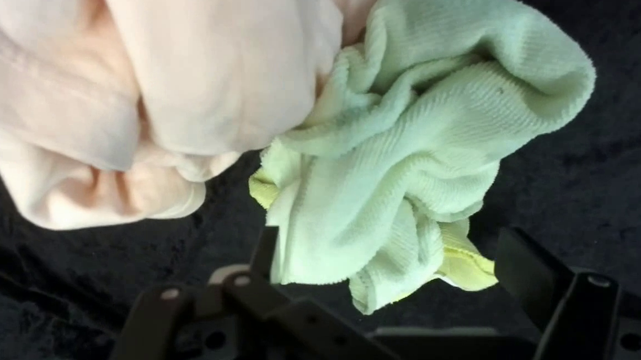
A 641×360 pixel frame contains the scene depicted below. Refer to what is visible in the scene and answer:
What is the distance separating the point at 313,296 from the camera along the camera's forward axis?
0.36m

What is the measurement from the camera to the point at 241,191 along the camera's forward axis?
1.025 feet

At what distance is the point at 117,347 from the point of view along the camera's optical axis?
8.7 centimetres

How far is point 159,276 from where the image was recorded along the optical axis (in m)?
0.36

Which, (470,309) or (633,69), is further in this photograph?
(470,309)

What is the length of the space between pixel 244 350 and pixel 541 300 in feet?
0.31

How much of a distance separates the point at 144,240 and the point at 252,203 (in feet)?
0.33

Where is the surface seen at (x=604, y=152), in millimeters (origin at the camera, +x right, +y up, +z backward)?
(202, 20, -291)

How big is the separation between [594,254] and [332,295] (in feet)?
0.72

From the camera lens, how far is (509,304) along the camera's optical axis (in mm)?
362

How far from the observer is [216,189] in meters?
0.31

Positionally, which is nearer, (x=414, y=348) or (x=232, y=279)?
(x=414, y=348)

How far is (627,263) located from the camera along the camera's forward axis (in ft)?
1.11

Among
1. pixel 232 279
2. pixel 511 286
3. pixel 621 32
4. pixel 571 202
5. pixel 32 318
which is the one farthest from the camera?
pixel 32 318

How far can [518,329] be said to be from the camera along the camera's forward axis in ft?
1.24

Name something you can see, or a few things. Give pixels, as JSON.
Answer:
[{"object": "yellow cloth", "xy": [468, 259]}, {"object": "crumpled pale green cloth", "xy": [400, 160]}, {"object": "peach cloth", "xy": [223, 67]}]

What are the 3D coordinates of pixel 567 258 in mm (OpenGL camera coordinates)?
(203, -65, -336)

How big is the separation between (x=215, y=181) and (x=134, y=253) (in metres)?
0.11
